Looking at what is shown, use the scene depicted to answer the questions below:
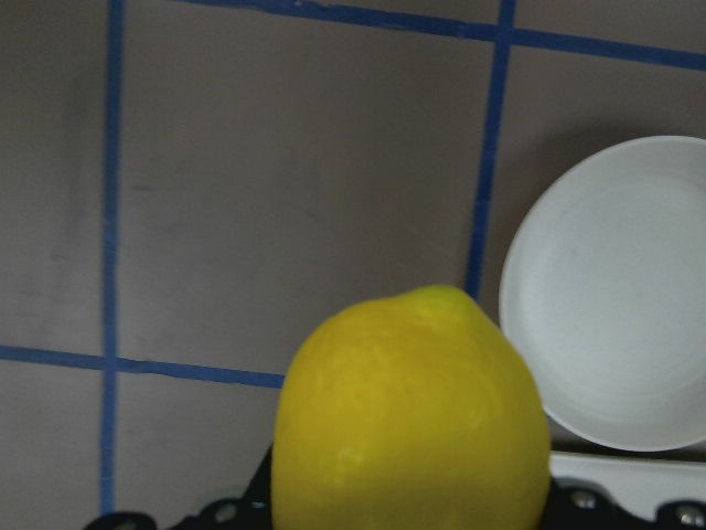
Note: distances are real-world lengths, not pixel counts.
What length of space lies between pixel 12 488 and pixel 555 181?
1.419ft

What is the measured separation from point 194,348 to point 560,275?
25.0 cm

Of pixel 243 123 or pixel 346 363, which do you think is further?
pixel 243 123

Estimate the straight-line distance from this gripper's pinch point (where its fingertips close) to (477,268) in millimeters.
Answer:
200

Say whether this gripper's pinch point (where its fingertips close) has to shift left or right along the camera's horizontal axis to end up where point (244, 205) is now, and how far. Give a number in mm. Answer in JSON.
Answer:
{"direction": "left", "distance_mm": 86}

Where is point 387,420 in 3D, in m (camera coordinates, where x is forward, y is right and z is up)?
(0.106, 0.006, -0.033)

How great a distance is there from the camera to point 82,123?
0.321 m

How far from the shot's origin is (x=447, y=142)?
0.326 meters

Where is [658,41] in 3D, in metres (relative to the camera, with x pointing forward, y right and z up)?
(0.317, 0.187, 0.138)

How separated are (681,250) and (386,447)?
0.313 metres

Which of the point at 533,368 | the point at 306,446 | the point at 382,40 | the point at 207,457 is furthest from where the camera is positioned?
the point at 207,457

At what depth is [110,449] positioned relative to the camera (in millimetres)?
357

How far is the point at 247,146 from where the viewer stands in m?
0.325

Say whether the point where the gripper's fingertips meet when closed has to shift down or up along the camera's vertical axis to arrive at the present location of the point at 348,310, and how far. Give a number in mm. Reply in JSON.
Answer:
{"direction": "up", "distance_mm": 47}

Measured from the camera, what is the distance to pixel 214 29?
313 mm

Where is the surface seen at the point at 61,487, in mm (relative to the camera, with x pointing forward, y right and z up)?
(361, -213, -161)

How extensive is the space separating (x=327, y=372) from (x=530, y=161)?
10.15 inches

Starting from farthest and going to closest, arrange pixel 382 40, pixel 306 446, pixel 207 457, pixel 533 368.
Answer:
pixel 207 457
pixel 533 368
pixel 382 40
pixel 306 446

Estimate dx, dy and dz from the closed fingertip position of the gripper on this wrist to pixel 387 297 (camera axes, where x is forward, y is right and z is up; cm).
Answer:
(18.2, 0.8, 3.6)

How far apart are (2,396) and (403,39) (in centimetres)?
36.0

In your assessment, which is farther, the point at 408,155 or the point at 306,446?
the point at 408,155

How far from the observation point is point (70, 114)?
320 mm

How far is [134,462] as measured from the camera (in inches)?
14.11

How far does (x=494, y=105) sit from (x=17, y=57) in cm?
30.0

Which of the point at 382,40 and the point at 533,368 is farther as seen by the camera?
the point at 533,368

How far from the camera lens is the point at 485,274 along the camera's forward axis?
1.116 feet

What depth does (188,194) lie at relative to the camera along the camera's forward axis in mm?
329
